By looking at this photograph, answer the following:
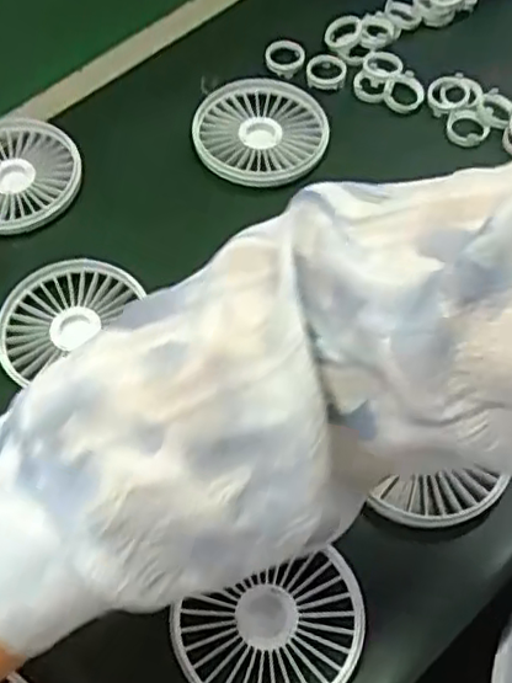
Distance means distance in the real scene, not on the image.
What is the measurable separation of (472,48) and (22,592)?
56.2 cm

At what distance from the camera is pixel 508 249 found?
0.20 meters

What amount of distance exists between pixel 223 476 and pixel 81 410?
47mm

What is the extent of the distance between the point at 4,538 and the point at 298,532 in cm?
8.9

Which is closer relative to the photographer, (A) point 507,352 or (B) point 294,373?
(A) point 507,352

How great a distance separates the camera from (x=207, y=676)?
0.35 metres

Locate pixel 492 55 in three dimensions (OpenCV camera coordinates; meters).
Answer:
(0.195, -0.236, 0.641)

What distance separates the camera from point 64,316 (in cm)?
43.7

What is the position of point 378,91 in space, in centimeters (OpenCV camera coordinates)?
(8.3, -17.0, 52.5)

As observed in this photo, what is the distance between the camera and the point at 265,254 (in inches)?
9.67

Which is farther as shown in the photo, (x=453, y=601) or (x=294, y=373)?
(x=453, y=601)

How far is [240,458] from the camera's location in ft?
0.75

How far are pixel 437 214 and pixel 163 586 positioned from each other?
0.458 ft

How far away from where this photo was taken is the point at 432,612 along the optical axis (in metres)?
0.37

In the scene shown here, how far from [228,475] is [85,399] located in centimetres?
4.9

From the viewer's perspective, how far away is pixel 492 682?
0.44 metres

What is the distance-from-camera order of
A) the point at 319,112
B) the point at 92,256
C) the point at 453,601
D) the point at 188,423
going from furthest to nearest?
the point at 319,112, the point at 92,256, the point at 453,601, the point at 188,423

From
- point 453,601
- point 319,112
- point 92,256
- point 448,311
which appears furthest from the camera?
point 319,112

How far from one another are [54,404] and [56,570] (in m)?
0.05

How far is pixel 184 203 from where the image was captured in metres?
0.50

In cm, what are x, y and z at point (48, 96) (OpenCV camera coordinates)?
(-14.0, -16.4, 51.4)

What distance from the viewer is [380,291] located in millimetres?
215

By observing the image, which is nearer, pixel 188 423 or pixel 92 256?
pixel 188 423
